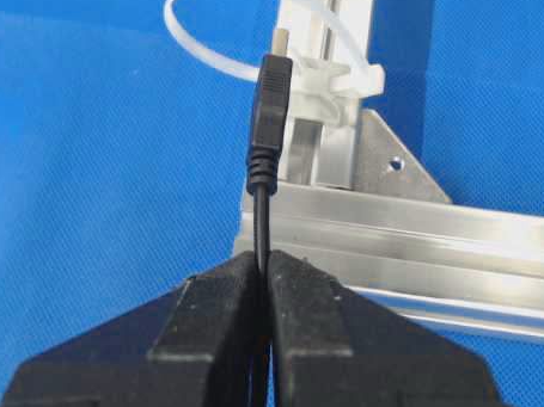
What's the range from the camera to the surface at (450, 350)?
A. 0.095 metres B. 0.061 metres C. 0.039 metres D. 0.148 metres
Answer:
A. 0.095 metres
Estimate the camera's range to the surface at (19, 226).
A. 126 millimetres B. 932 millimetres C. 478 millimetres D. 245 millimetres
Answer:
D. 245 millimetres
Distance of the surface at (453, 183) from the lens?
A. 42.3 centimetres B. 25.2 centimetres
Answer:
B. 25.2 centimetres
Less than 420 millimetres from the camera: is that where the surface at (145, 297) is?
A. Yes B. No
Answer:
A. Yes
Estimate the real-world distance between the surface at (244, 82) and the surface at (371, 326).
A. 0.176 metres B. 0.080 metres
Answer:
A. 0.176 metres
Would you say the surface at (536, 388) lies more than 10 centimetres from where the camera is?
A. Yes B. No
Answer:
A. Yes
